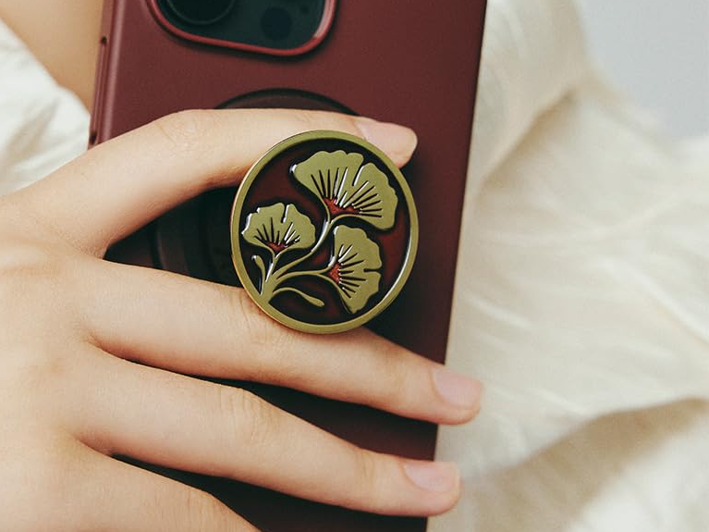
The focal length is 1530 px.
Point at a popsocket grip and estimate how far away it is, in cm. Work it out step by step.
Position in the image: (323, 231)
Endpoints: (318, 331), (329, 131)
Size in pixels = √((329 − 318)² + (331 − 131)²) = 200 px
Actual size ≈ 3.8 cm
Depth = focal length × actual size / size in pixels = 1530 × 3.8 / 200 = 29.1 cm
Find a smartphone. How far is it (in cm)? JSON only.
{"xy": [292, 34], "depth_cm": 31.2}
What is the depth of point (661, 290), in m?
0.407
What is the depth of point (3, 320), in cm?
27.8
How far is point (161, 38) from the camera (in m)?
0.304
